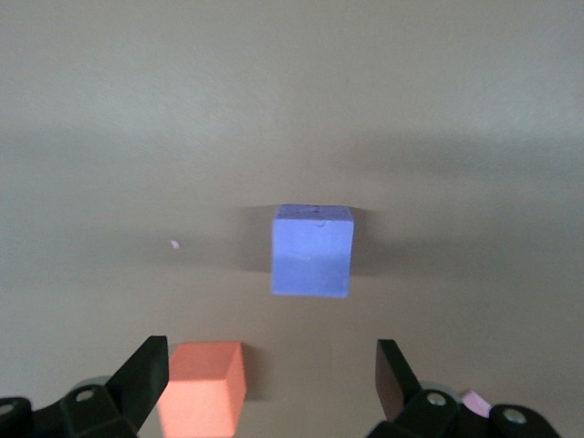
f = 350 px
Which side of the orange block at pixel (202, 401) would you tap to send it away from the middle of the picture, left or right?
right

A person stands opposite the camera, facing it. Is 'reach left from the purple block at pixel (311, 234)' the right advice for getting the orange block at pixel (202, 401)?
no

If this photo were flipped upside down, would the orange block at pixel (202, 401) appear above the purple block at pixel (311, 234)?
yes

